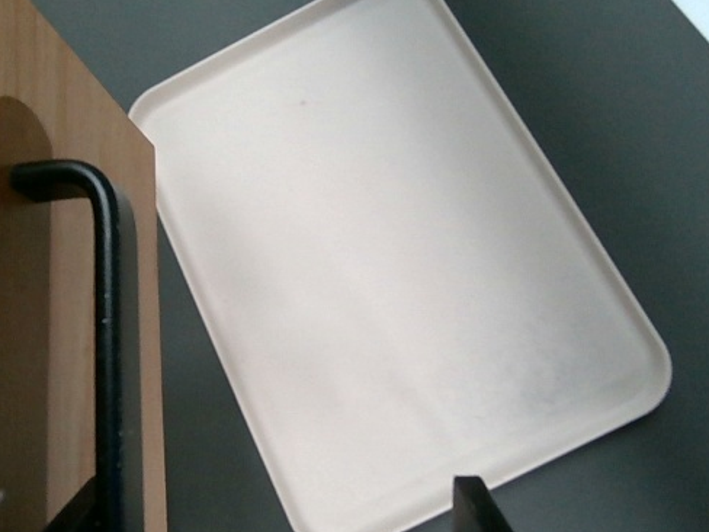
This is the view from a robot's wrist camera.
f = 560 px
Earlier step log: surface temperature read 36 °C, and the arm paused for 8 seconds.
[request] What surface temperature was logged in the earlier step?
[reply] The logged surface temperature was 36 °C.
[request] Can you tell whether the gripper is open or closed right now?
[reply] I can't tell, because only a small dark tip that may be part of the gripper shows at the bottom edge.
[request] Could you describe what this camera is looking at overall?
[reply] A pale, shallow tray with rounded corners lies at an angle on a dark grey surface. On the left is a piece of light brown wood with a black handle, and a small dark piece pokes in at the bottom edge.
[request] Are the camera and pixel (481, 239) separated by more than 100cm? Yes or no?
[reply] No
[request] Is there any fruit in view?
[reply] No, there isn't any.
